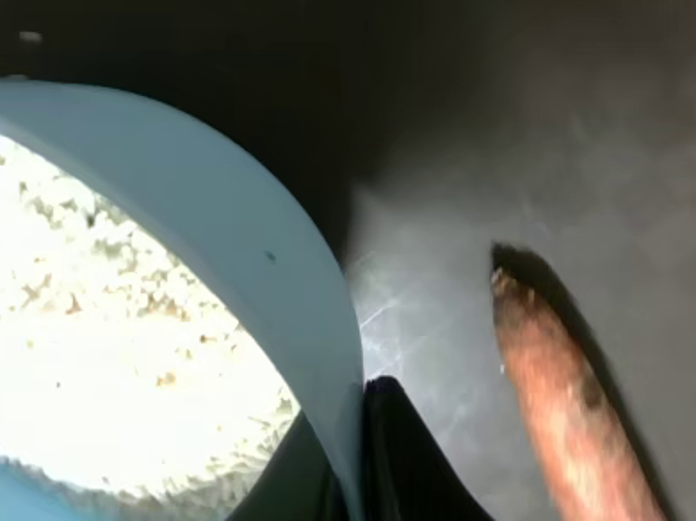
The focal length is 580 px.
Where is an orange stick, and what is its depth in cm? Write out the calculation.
Location: (593, 475)
Edges: (525, 419), (599, 385)
Size in pixels = √((599 - 525)² + (419 - 385)²) = 81 px
Physical size ≈ 1.8 cm
Distance = focal length · physical size / size in pixels = 580 · 1.8 / 81 = 12.9 cm
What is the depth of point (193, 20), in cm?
11.3
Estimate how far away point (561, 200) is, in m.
0.126
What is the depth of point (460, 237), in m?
0.129
